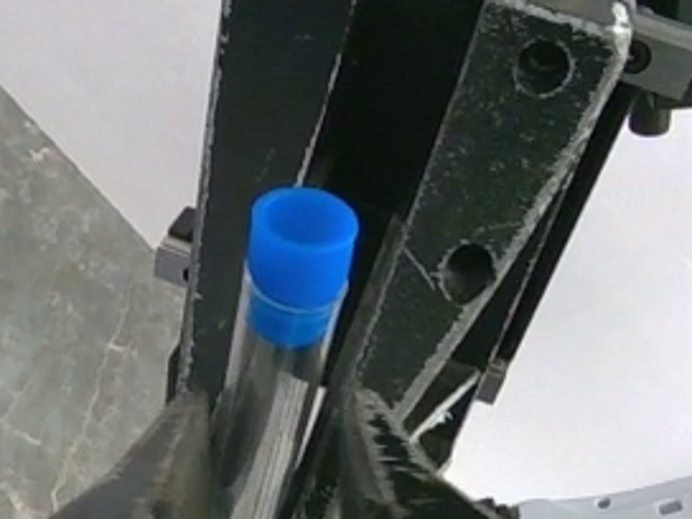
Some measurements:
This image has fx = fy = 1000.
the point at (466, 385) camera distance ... 19.1 cm
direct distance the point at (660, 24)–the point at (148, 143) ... 53.8 cm
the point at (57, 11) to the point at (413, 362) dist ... 54.7 cm
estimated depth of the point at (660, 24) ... 16.3 cm
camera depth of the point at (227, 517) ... 14.5 cm
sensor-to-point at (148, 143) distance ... 66.7 cm
